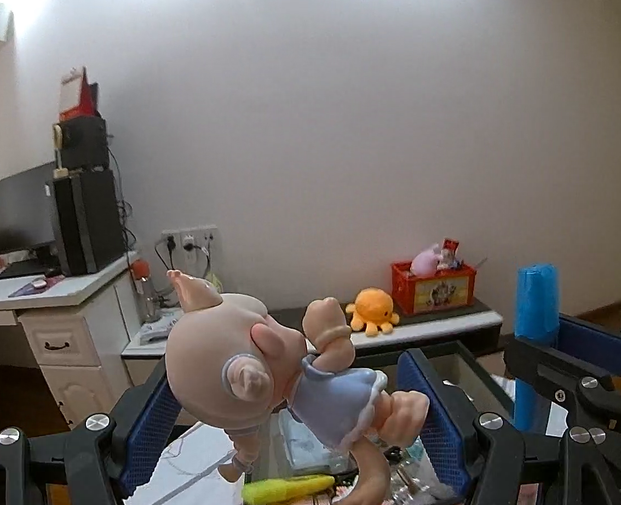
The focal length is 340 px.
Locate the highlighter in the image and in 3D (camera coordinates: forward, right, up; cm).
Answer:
(538, 330), at (11.5, 9.6, -3.2)

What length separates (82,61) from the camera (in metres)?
1.112

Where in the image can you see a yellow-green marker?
(288, 490)

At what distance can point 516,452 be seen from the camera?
0.058 m

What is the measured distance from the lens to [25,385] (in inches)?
53.48

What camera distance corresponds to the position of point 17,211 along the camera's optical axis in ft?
3.537

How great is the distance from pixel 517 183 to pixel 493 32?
79.9 cm

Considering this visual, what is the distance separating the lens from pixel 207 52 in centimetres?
118.9

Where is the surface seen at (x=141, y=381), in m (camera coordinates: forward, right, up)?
(1.076, -0.624, -0.479)

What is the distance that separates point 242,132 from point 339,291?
79.8 centimetres

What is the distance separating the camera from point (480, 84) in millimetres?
1329

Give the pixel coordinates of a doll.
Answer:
[266,379]

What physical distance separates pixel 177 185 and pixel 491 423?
4.628 feet

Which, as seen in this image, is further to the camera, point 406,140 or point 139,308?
point 406,140

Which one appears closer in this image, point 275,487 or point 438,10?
point 275,487

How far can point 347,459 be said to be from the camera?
10.99 inches

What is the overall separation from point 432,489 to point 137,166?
4.768ft

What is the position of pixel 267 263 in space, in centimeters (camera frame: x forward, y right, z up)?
(142.3, -18.2, -4.5)

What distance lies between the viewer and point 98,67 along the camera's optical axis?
1136 mm
